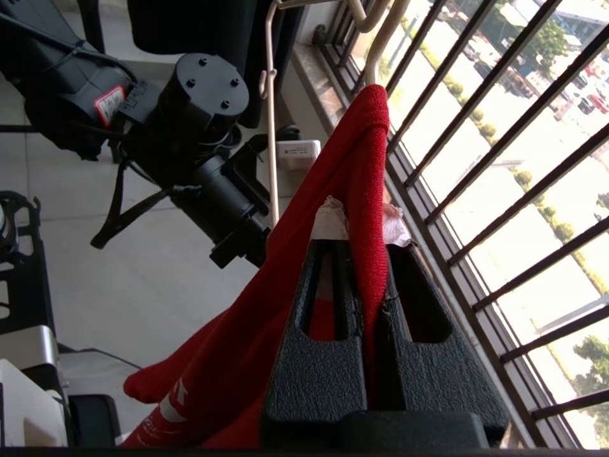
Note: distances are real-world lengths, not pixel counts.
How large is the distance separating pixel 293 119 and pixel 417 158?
0.565m

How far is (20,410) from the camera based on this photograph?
0.345m

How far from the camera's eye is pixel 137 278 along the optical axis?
1127 mm

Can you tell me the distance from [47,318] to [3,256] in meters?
0.109

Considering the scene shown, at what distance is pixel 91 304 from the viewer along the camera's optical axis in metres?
1.054

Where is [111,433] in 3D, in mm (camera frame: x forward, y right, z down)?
(703, -323, 346)

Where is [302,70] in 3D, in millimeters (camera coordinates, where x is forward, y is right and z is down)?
(1434, -2, -550)

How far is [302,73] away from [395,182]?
0.556m

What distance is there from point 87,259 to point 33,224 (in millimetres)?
520

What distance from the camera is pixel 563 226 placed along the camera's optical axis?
0.794 meters

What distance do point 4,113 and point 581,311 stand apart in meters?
1.636

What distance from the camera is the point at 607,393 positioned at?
0.722m

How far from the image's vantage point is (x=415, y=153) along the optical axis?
1.167 meters

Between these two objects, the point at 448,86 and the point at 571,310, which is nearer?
the point at 571,310

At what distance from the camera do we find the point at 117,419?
0.718 m

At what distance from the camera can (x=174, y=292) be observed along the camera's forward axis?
1138 millimetres

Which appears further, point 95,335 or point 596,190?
point 95,335

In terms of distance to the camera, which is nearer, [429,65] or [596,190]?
[596,190]

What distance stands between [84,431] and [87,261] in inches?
20.75

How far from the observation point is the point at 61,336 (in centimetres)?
99.6

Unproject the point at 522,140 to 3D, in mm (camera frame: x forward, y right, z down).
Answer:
(852, 465, -187)
